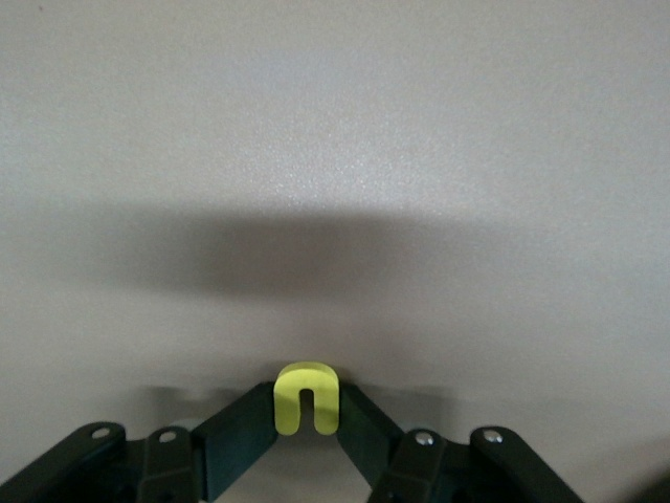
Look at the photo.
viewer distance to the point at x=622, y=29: 5 in
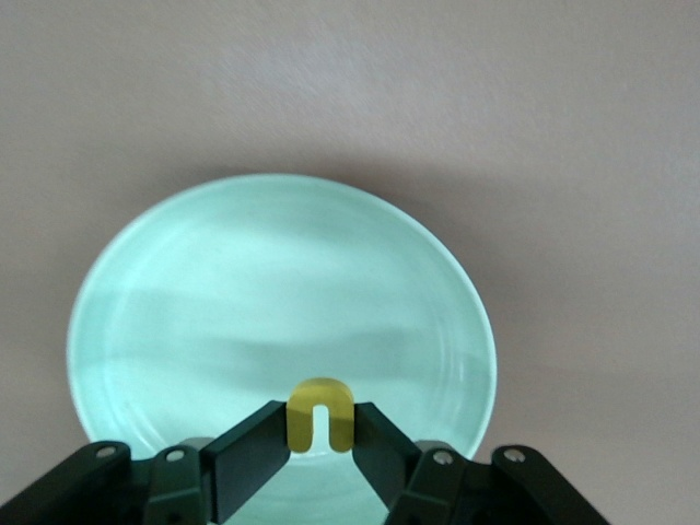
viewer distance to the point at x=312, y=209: 7 in
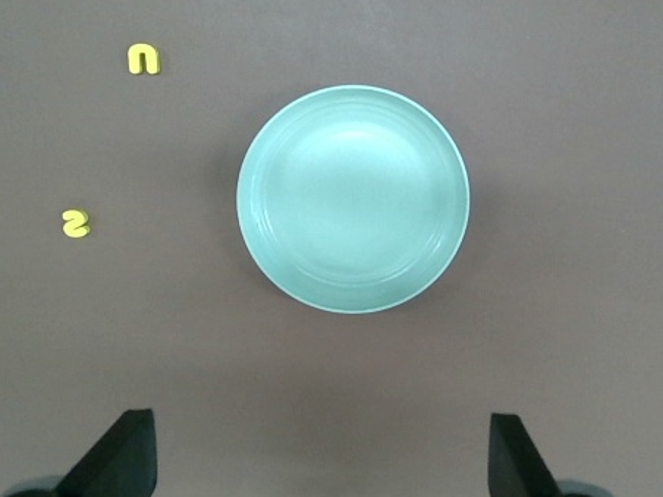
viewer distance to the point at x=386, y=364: 22 in
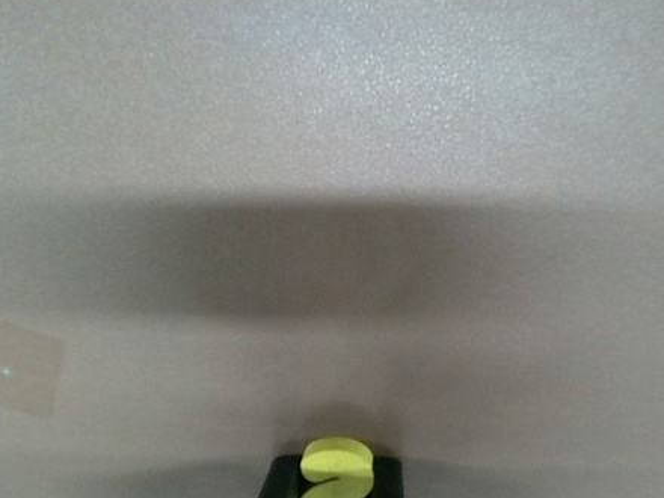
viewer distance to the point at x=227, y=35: 6 in
